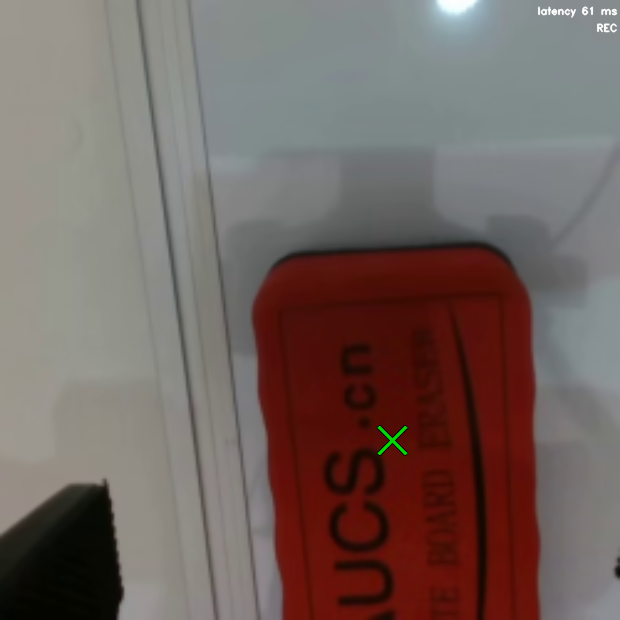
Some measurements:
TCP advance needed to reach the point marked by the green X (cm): 3
